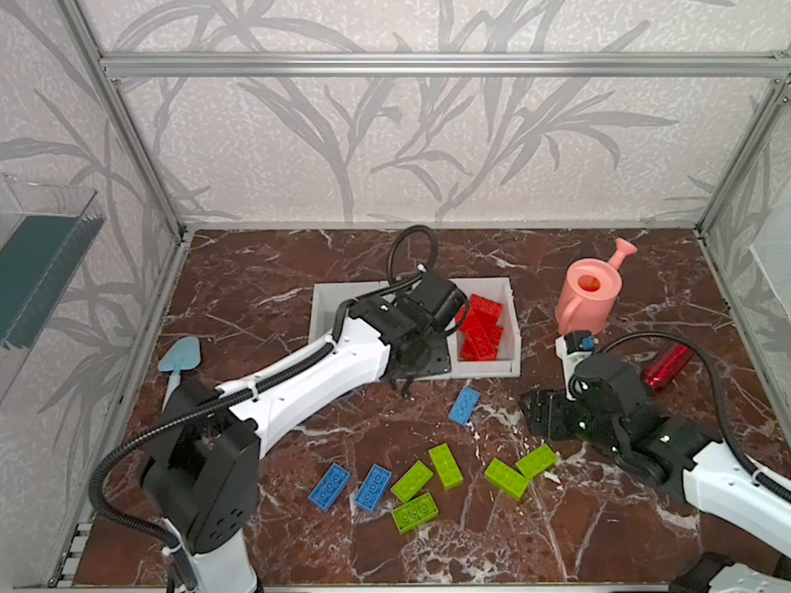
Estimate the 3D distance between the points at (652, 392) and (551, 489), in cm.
24.6
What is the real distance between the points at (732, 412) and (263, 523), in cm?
79.3
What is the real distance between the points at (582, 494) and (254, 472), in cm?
58.8
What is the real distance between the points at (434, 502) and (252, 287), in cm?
56.2
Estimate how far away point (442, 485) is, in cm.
86.2
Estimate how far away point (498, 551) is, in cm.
81.3
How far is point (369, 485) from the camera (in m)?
0.85
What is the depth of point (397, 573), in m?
0.79
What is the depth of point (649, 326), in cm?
106.8
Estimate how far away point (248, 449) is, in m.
0.44
